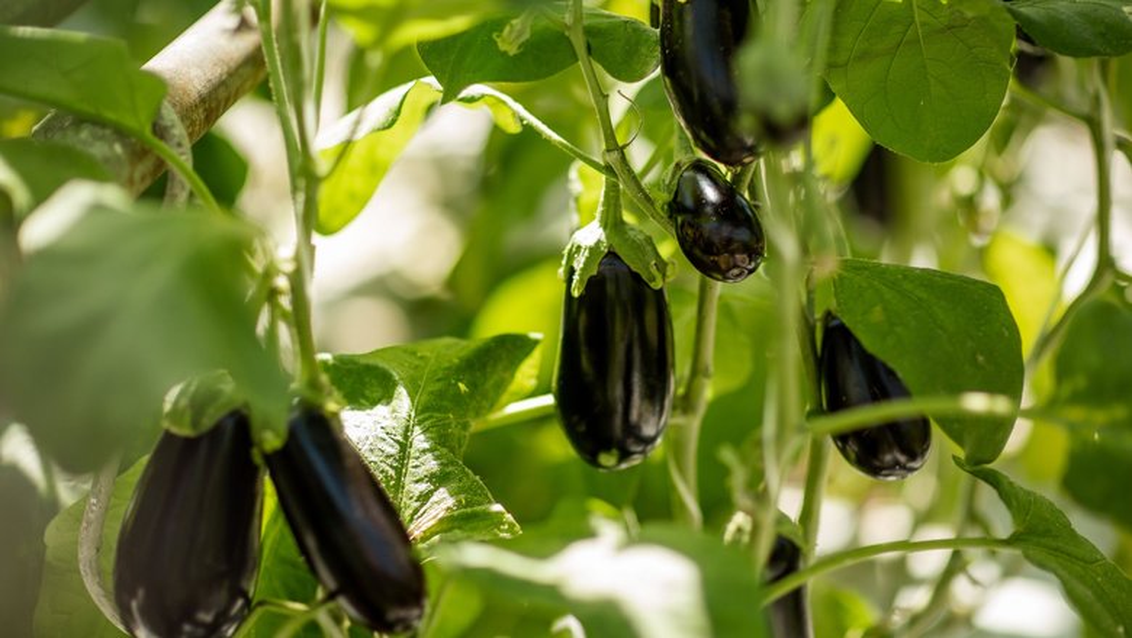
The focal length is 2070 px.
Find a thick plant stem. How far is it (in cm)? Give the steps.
Position in the image: (694, 408)
Endpoints: (682, 518), (708, 280)
Apparent size = √((708 - 682)² + (518 - 280)²) = 239 px
True size ≈ 16.4 cm
Depth = focal length · true size / apparent size = 2070 · 16.4 / 239 = 142.0 cm
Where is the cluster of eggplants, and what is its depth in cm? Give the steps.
Position in the image: (222, 529)
Endpoints: (118, 538), (402, 527)
Apparent size = √((402 - 118)² + (538 - 527)²) = 284 px
True size ≈ 15.7 cm
Depth = focal length · true size / apparent size = 2070 · 15.7 / 284 = 114.4 cm
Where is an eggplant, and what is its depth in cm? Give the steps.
Position in the image: (347, 522)
Endpoints: (292, 412), (402, 630)
Apparent size = √((402 - 292)² + (630 - 412)²) = 244 px
True size ≈ 13.5 cm
Depth = focal length · true size / apparent size = 2070 · 13.5 / 244 = 114.5 cm
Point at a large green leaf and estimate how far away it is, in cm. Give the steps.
Position in the image: (389, 139)
Endpoints: (320, 192), (494, 90)
Apparent size = √((494 - 320)² + (192 - 90)²) = 202 px
True size ≈ 14.3 cm
Depth = focal length · true size / apparent size = 2070 · 14.3 / 202 = 146.5 cm
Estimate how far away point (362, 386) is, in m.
1.403
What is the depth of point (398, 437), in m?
1.375
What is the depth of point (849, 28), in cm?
133.2
